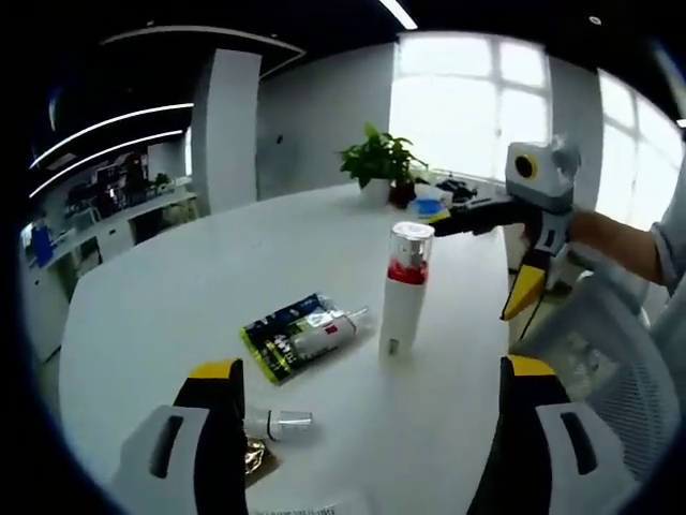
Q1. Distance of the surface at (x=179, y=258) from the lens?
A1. The surface at (x=179, y=258) has a depth from the camera of 19.0 inches.

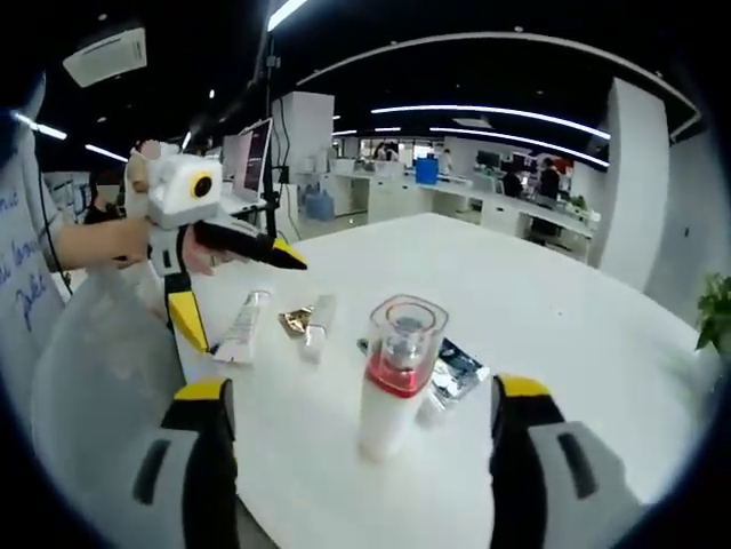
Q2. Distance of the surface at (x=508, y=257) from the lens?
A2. The surface at (x=508, y=257) has a depth from the camera of 26.2 inches.

